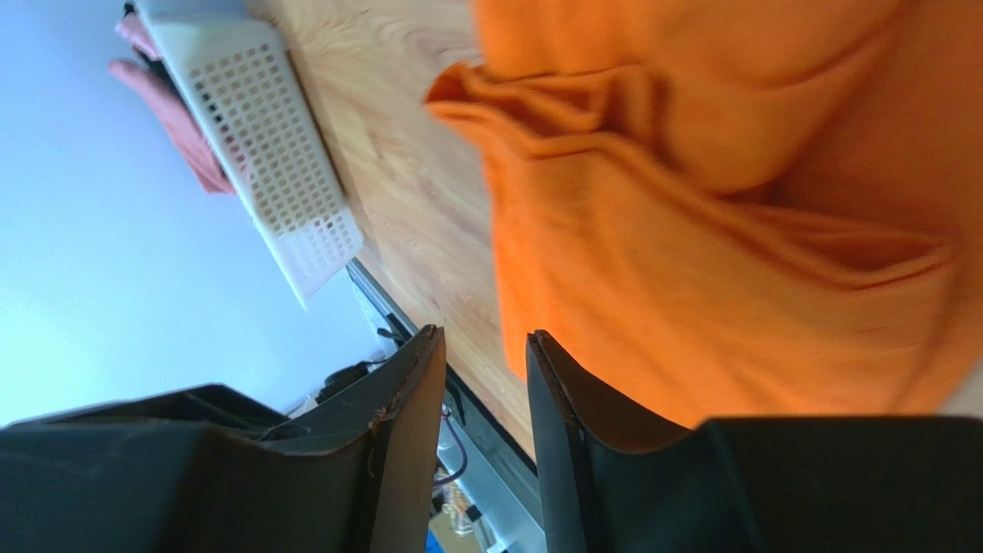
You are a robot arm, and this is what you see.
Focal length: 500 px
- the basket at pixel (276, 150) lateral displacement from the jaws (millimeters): left: 214
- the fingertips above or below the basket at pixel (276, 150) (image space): below
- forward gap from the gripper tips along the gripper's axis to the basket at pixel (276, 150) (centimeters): 33.7
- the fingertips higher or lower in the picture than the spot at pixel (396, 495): higher
